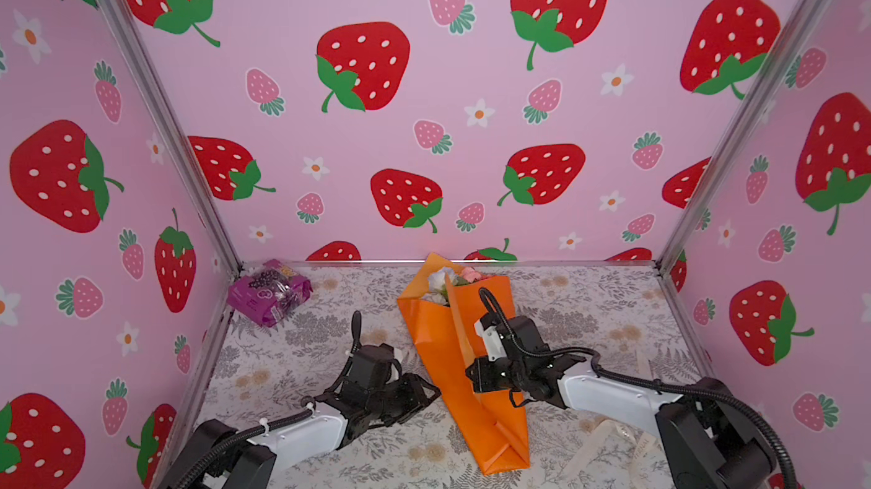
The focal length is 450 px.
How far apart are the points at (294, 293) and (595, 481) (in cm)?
79.0
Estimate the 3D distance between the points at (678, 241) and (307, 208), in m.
0.973
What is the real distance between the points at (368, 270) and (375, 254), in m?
0.057
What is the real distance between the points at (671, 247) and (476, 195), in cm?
56.1
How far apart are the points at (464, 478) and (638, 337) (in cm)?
55.1
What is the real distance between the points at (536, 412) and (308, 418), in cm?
53.9
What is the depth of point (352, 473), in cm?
88.2
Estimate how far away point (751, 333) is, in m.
0.948
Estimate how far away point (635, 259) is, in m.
1.280
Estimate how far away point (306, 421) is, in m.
0.587
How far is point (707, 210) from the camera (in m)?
1.104
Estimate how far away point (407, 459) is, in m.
0.898
